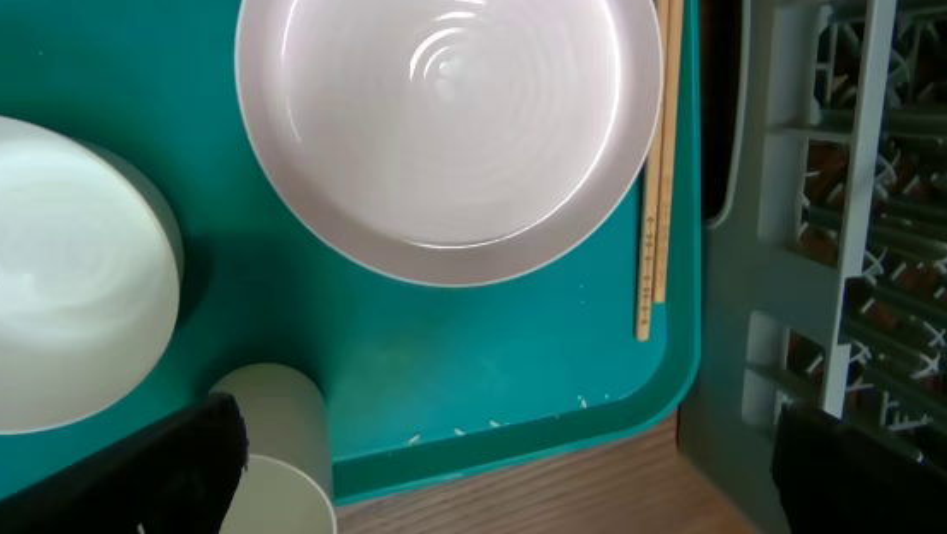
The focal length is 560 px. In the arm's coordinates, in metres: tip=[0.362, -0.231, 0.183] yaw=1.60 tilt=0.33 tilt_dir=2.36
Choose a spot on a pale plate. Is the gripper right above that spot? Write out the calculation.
Pale plate: pixel (450, 43)
Going straight down, the gripper lands at: (419, 213)
Error right in the picture ~ 0.016 m
Error up in the picture ~ 0.079 m
Picture right, in the arm's axes = (cos(yaw), sin(yaw)) = (cos(1.60), sin(1.60)) = (-0.029, 1.000)
Picture up, in the arm's axes = (-sin(yaw), cos(yaw)) = (-1.000, -0.029)
Move = error right * picture right + error up * picture up = 0.016 * (-0.029, 1.000) + 0.079 * (-1.000, -0.029) = (-0.079, 0.014) m
Goal = tip + move = (0.362, -0.231) + (-0.079, 0.014) = (0.283, -0.217) m
Distance to move = sqrt((-0.079)**2 + 0.014**2) = 0.080 m
Lined up (within 0.02 m)? 0.080 >= 0.02, so no
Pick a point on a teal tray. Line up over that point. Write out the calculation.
Teal tray: pixel (101, 31)
Going straight down, the gripper lands at: (419, 213)
Error right in the picture ~ -0.126 m
Error up in the picture ~ 0.081 m
Picture right, in the arm's axes = (cos(yaw), sin(yaw)) = (cos(1.60), sin(1.60)) = (-0.029, 1.000)
Picture up, in the arm's axes = (-sin(yaw), cos(yaw)) = (-1.000, -0.029)
Move = error right * picture right + error up * picture up = -0.126 * (-0.029, 1.000) + 0.081 * (-1.000, -0.029) = (-0.077, -0.128) m
Goal = tip + move = (0.362, -0.231) + (-0.077, -0.128) = (0.285, -0.359) m
Distance to move = sqrt((-0.077)**2 + (-0.128)**2) = 0.149 m
Lined up before moving (within 0.02 m)? 0.149 >= 0.02, so no
